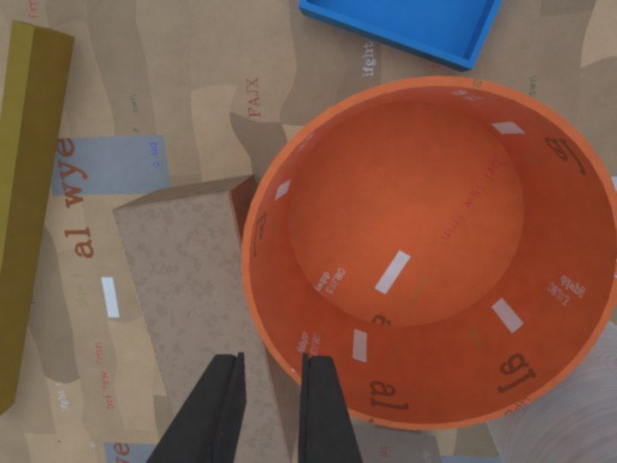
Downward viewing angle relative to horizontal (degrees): 73
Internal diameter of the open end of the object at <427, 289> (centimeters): 10
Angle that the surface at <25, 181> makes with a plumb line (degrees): 0
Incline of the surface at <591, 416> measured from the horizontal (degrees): 90
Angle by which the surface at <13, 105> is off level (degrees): 0
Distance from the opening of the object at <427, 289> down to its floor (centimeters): 6
